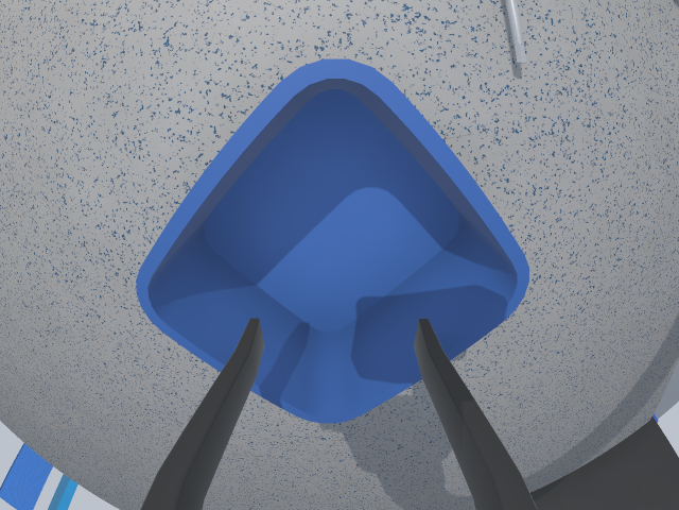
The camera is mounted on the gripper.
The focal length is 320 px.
Q1. Let me know the depth of the surface at (345, 28). (in inches)
A1. 5.0 in.

Q2. Let me know the depth of the bin near (333, 247). (in inches)
A2. 7.0 in.

Q3. Let me know the depth of the surface at (303, 158). (in inches)
A3. 6.1 in.

Q4. Let me know the depth of the surface at (395, 298). (in inches)
A4. 7.3 in.

Q5. Let me know the depth of the surface at (120, 289). (in inches)
A5. 7.6 in.

Q6. Let me know the depth of the surface at (401, 357). (in inches)
A6. 5.7 in.

Q7. I need to know which is nearer the camera, the surface at (534, 461) or the surface at (112, 214).
A7. The surface at (112, 214).

